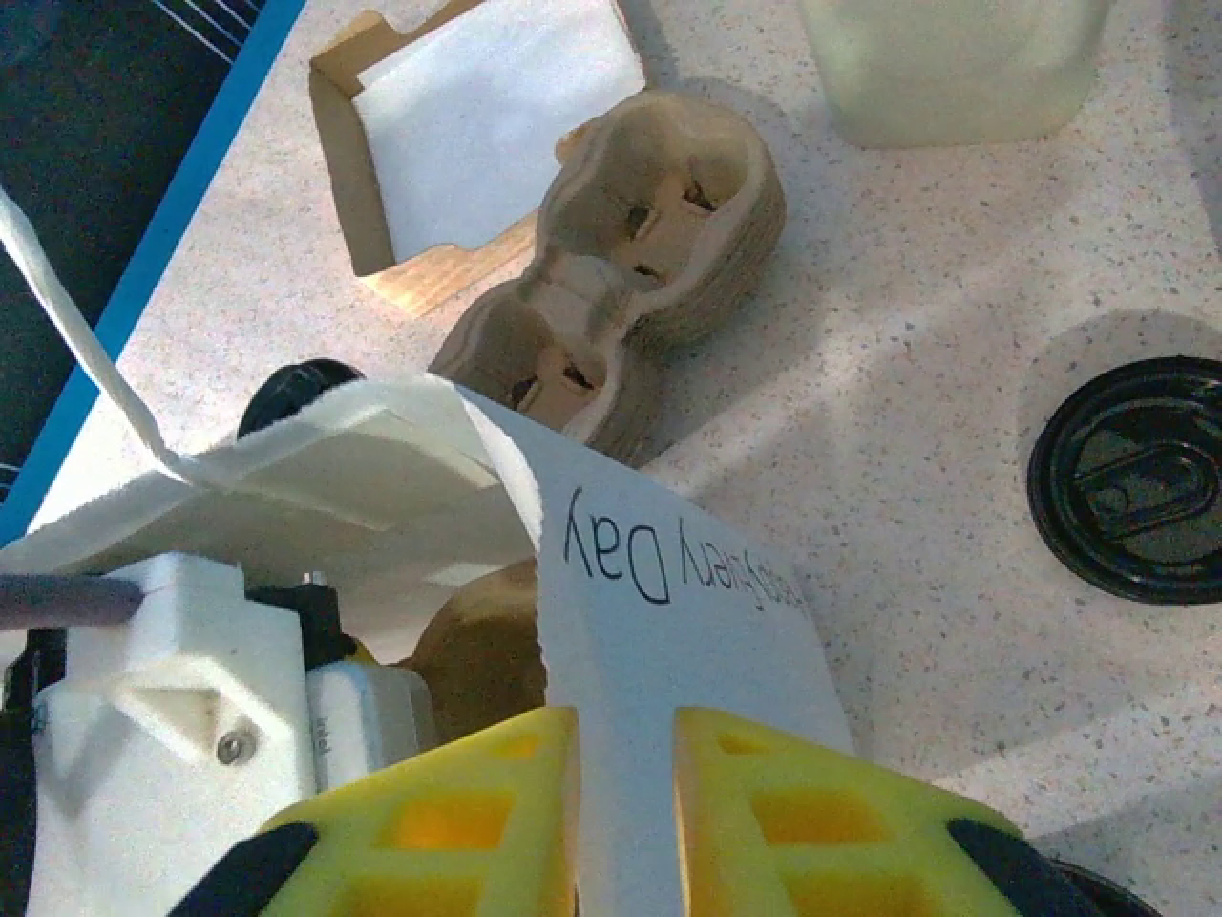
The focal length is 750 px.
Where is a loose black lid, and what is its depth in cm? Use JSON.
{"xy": [1140, 478], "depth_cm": 28.4}
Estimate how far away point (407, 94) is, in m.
0.546
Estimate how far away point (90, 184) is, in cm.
64.8
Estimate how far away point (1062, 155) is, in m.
0.350
